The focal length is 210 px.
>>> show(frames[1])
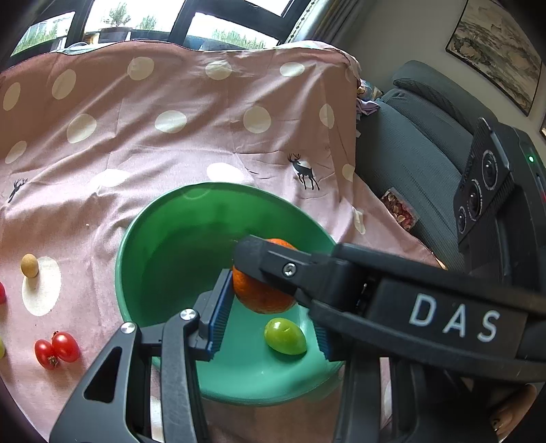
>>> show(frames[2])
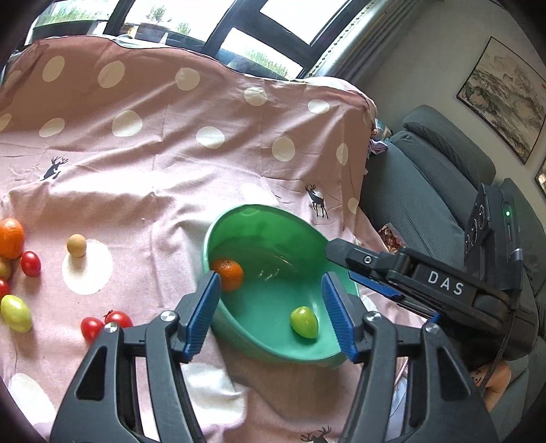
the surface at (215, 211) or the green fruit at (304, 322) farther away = surface at (215, 211)
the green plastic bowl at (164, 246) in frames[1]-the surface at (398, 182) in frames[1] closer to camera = green plastic bowl at (164, 246) in frames[1]
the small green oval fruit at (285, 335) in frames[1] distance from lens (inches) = 6.8
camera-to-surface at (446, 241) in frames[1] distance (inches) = 18.0
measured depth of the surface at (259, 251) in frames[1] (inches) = 3.6
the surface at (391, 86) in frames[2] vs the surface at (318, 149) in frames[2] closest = surface at (318, 149) in frames[2]
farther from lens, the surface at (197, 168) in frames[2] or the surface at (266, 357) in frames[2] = surface at (197, 168) in frames[2]
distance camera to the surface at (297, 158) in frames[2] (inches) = 21.5
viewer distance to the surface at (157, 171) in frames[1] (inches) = 11.3
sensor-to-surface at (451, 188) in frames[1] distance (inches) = 19.2
